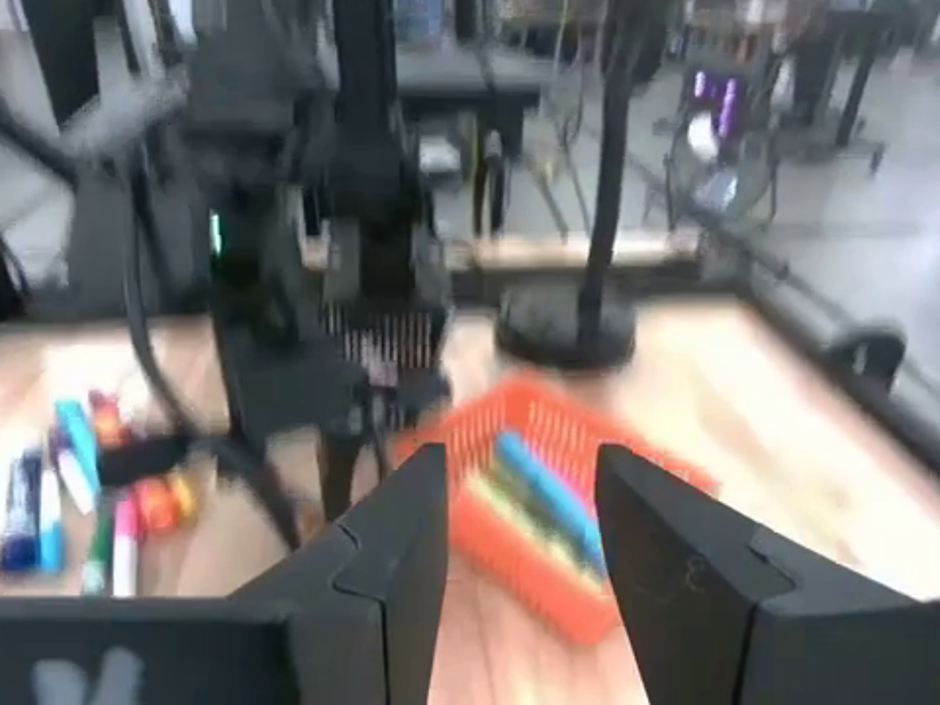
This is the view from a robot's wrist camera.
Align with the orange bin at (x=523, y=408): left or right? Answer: right
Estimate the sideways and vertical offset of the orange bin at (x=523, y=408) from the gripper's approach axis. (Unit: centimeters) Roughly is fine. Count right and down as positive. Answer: (3, 13)
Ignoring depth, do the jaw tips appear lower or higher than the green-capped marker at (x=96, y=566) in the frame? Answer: higher
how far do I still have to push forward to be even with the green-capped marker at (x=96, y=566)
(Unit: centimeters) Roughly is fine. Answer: 19
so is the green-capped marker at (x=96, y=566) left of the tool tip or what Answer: yes
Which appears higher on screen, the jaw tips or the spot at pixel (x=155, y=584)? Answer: the jaw tips
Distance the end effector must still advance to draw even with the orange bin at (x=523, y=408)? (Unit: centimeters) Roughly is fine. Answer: 29
